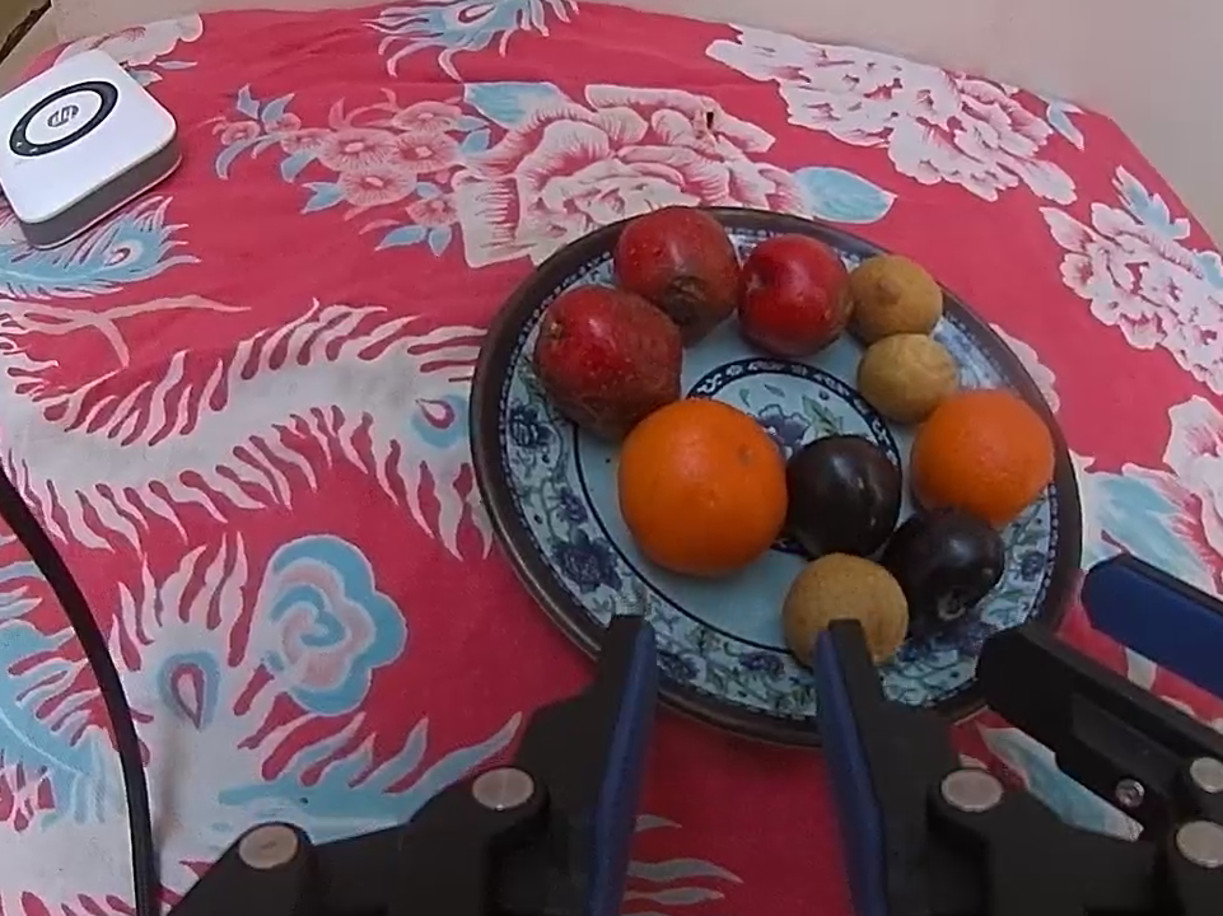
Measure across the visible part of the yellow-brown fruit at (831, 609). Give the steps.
Physical size ~ 2.4 cm
Opposite edges: (783, 610), (907, 608)
Apparent size = sqrt((907 - 783)**2 + (610 - 608)**2) = 124 px
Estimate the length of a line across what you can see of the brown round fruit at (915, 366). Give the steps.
Physical size ~ 2.3 cm
Opposite edges: (873, 404), (939, 345)
Apparent size = sqrt((939 - 873)**2 + (404 - 345)**2) = 89 px
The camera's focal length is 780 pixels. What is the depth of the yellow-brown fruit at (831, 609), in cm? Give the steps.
Depth = focal length * physical size / apparent size = 780 * 2.4 / 124 = 15.1 cm
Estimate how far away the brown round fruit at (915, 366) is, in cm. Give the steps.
Depth = focal length * physical size / apparent size = 780 * 2.3 / 89 = 20.2 cm
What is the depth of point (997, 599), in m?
0.172
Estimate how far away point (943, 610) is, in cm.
15.4
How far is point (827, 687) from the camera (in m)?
0.103
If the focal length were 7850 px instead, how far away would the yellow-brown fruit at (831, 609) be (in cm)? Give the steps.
Depth = focal length * physical size / apparent size = 7850 * 2.4 / 124 = 151.9 cm
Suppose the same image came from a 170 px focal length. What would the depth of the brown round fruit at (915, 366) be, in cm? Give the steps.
Depth = focal length * physical size / apparent size = 170 * 2.3 / 89 = 4.4 cm
